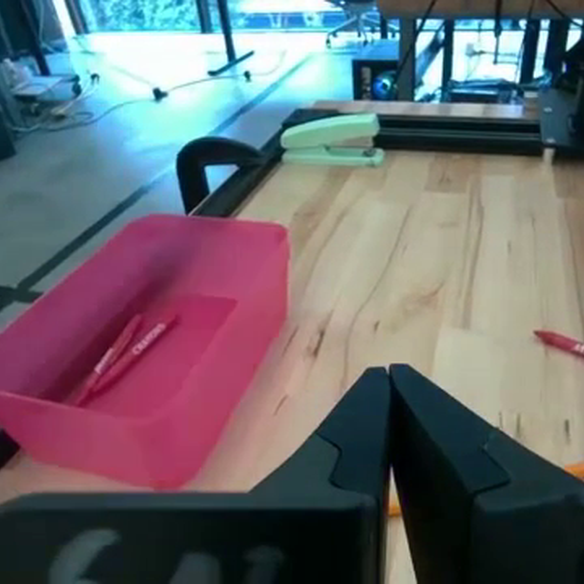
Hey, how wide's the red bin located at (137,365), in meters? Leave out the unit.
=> 0.198
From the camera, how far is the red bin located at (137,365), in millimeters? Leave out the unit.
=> 359
